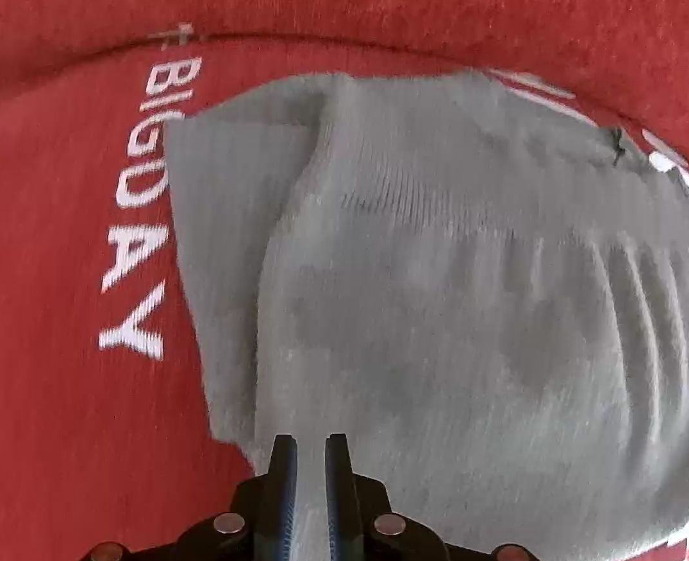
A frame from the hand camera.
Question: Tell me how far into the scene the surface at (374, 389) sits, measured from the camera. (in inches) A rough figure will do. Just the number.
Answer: 6

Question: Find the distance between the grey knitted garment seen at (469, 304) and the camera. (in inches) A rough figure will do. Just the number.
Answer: 6

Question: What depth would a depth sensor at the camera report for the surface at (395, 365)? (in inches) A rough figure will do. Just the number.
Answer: 6

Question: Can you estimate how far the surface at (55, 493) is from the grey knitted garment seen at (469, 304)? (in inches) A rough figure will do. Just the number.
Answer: 9

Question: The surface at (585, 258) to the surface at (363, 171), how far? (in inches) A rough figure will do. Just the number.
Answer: 5

